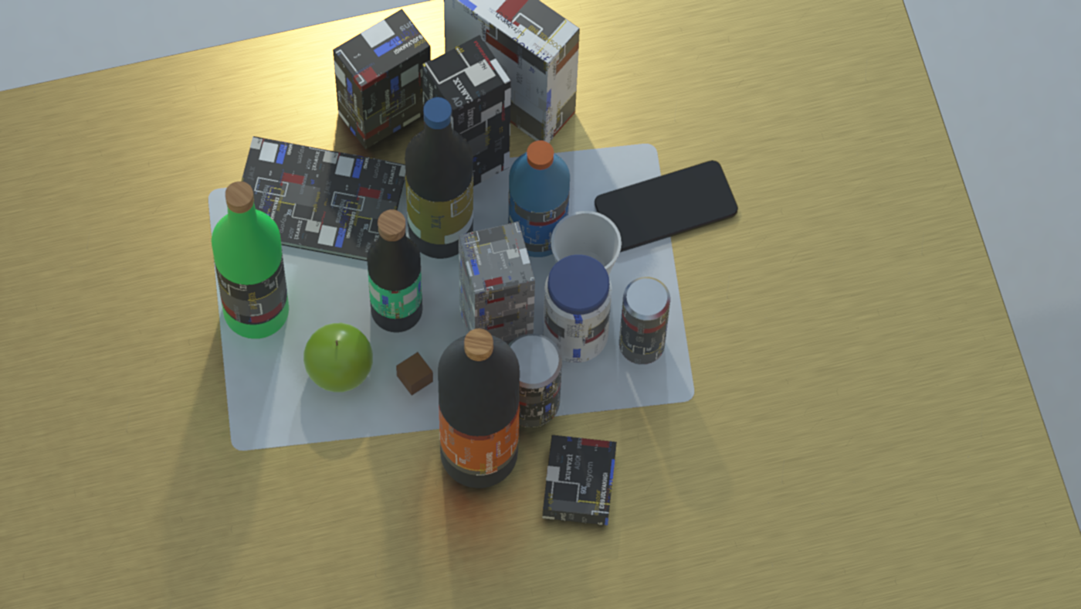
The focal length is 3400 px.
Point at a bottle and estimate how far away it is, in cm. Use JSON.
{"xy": [438, 184], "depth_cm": 376.7}
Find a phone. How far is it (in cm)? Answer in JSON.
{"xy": [669, 204], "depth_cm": 396.4}
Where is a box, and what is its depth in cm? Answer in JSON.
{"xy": [579, 479], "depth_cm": 380.0}
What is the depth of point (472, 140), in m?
3.87
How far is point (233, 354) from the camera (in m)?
3.89
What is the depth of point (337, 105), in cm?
402.1
